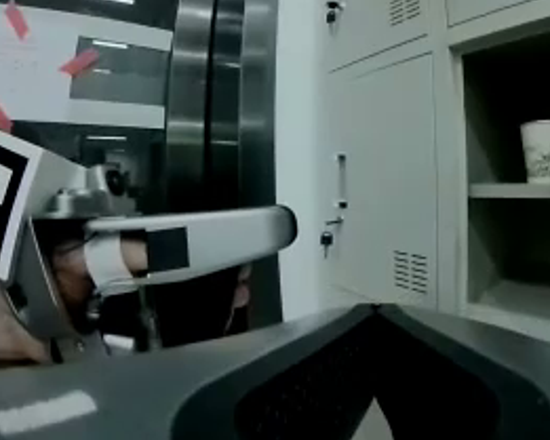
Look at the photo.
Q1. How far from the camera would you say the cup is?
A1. 12.4 inches

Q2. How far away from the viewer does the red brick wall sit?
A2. No red brick wall in view, so I can't say.

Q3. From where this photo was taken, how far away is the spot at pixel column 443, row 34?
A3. 14.4 inches

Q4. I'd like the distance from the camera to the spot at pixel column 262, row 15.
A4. 22.8 inches

